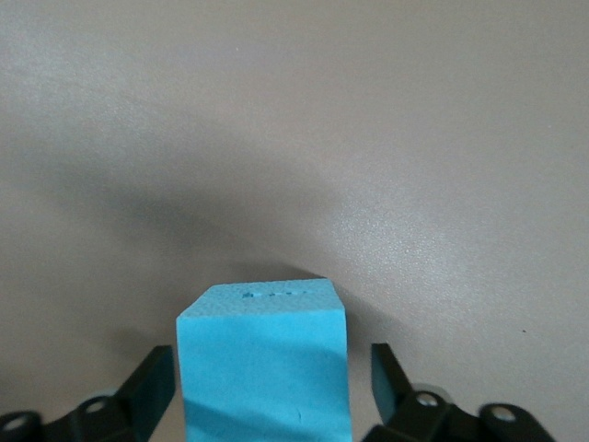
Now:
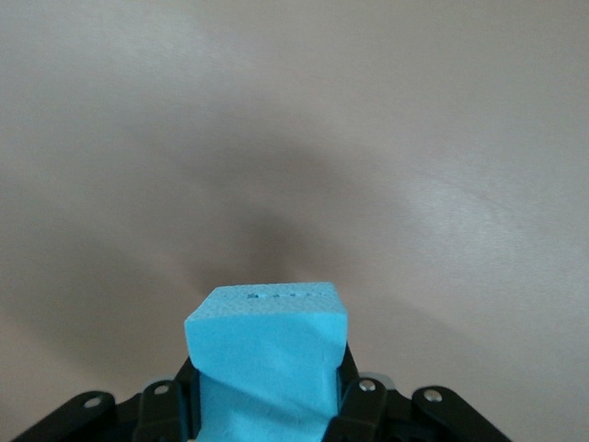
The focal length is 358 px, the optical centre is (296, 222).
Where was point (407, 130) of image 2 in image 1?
[193, 68]
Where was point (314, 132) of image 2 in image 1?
[68, 76]
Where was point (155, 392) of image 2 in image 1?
on the gripper
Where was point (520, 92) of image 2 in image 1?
[330, 14]
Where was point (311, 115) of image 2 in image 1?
[63, 53]
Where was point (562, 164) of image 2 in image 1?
[391, 102]
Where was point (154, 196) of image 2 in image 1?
out of view
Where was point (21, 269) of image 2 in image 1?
out of view
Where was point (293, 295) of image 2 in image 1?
moved
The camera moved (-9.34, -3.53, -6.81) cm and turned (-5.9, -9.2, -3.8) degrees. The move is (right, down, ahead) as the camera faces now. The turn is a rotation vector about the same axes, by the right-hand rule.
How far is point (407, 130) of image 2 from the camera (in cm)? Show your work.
Match in image 1: (193, 68)
Lens distortion: small
With the camera's turn undone = (193, 68) rotated by (5.9, 9.2, 3.8) degrees = (261, 23)
Parallax in x = 261 − 407 = -146 px
Pixels from centre = 261 − 296 = -35 px
Depth = (focal length × move right − pixels from centre × move ahead) / parallax = (358 × (-9.34) − (-35) × (-6.81)) / (-146) = (-3343.72 − 238.35) / (-146) = -3582.07 / (-146) = 24.5 cm
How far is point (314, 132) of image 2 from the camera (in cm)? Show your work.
Match in image 1: (68, 76)
Lens distortion: small
With the camera's turn undone = (68, 76) rotated by (5.9, 9.2, 3.8) degrees = (144, 33)
Parallax in x = 144 − 314 = -170 px
Pixels from centre = 144 − 296 = -152 px
Depth = (focal length × move right − pixels from centre × move ahead) / parallax = (358 × (-9.34) − (-152) × (-6.81)) / (-170) = (-3343.72 − 1035.12) / (-170) = -4378.84 / (-170) = 25.8 cm
